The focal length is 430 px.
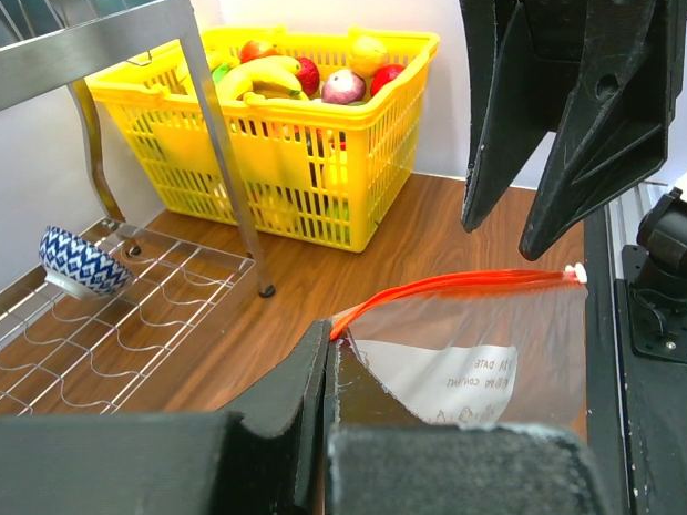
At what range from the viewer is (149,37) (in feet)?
1.155

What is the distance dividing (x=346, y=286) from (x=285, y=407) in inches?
20.82

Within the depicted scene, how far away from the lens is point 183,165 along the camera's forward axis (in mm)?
667

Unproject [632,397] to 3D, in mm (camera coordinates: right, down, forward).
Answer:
(305, 148, 443)

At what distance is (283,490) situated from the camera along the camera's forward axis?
5.3 cm

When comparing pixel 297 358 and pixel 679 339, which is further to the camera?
pixel 679 339

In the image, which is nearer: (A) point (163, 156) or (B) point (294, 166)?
(B) point (294, 166)

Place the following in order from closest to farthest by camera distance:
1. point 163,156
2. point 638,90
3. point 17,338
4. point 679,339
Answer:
point 638,90 < point 679,339 < point 17,338 < point 163,156

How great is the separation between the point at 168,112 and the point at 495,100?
51.2cm

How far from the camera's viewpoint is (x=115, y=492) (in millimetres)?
31

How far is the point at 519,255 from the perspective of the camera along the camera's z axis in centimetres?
62.9

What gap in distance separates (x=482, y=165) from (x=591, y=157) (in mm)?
49

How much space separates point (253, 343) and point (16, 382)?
0.926 ft

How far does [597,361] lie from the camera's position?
48.3 centimetres

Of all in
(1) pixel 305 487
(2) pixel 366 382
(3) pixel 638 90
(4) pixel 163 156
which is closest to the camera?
(1) pixel 305 487

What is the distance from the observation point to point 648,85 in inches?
7.17

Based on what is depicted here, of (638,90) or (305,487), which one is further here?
(638,90)

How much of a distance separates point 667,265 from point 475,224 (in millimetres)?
378

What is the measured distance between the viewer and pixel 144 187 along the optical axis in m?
0.737

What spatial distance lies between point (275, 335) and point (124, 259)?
0.292m

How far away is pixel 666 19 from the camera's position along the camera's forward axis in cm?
15.5

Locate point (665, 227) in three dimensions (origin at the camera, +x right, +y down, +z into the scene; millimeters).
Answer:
(347, -32, 452)

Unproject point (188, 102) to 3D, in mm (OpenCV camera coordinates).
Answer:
(-196, -197, 552)
